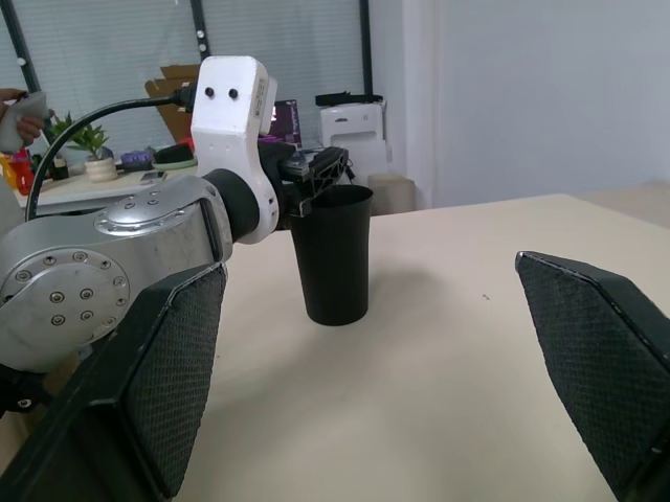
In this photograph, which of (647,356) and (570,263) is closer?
(647,356)

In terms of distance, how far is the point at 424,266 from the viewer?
45.9 centimetres

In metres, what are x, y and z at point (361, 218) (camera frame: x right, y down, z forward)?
(0.026, -0.026, 0.328)

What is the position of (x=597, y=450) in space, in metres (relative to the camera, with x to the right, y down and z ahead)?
(0.047, 0.035, 0.071)

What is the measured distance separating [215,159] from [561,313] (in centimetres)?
22.3

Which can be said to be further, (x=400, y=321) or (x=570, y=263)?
(x=400, y=321)

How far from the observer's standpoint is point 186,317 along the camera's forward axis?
3.00 inches

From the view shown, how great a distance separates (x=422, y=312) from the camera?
14.75 inches

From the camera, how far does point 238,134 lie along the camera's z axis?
0.24m

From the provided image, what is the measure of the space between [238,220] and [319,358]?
0.451ft

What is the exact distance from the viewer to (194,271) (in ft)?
0.29

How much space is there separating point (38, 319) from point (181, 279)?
0.427 feet

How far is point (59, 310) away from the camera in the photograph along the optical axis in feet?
0.57

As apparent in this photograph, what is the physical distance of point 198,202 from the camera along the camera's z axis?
0.22m

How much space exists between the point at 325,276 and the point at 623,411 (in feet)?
0.95

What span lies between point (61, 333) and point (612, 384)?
0.20 metres

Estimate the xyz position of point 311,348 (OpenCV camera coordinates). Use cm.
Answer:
(-1.5, 8.1, 34.0)

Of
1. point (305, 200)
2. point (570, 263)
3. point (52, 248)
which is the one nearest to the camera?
point (570, 263)

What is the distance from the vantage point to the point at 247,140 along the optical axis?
0.24 m

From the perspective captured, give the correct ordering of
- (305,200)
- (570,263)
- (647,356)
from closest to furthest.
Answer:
1. (647,356)
2. (570,263)
3. (305,200)

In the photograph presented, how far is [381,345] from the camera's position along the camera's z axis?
334mm

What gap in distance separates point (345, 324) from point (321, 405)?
0.10 meters

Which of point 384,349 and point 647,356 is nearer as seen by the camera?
point 647,356
